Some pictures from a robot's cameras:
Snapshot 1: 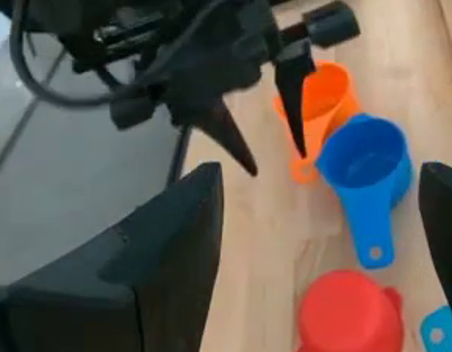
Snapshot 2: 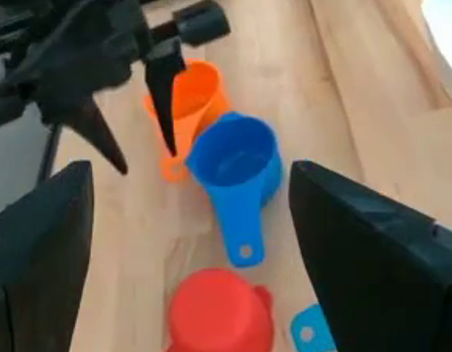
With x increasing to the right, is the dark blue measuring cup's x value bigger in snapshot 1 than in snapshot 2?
Yes
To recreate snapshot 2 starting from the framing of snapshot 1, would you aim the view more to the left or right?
Right
